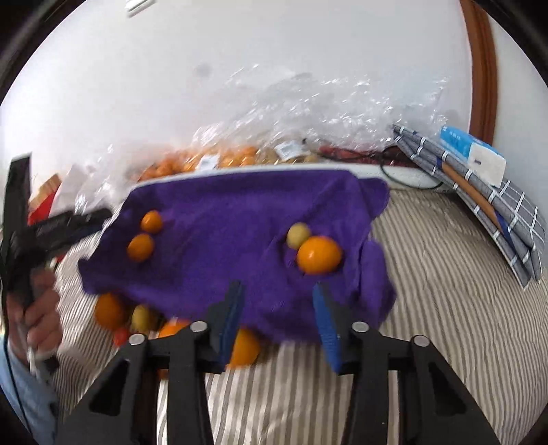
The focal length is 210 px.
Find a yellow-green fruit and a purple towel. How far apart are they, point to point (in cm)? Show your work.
Yellow-green fruit: at (297, 234), depth ≈ 20.2 cm
Purple towel: at (246, 218), depth ≈ 26.1 cm
Gap in the image plane ≈ 6.1 cm
Depth gap = 26.1 - 20.2 = 5.9 cm
Distance = √(gap in the image plane² + depth gap²) = √(6.1² + 5.9²) = 8.5 cm
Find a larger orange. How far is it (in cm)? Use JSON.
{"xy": [318, 255], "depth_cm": 16.8}
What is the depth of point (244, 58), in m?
0.32
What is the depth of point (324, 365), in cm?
12.9
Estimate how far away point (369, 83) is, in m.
0.32
